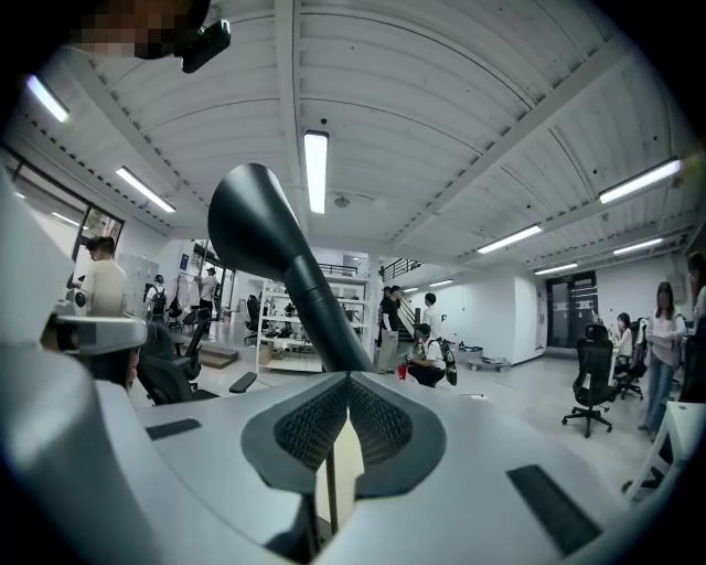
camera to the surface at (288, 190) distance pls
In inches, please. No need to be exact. Approximately 89 inches.
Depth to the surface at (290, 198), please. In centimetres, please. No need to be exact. Approximately 246 centimetres.
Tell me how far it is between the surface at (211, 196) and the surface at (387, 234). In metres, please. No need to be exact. Approximately 3.51 metres.
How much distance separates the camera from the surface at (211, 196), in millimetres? Approximately 2238 millimetres.
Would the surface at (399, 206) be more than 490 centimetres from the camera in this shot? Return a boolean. False
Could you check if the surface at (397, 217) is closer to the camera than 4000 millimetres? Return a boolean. True
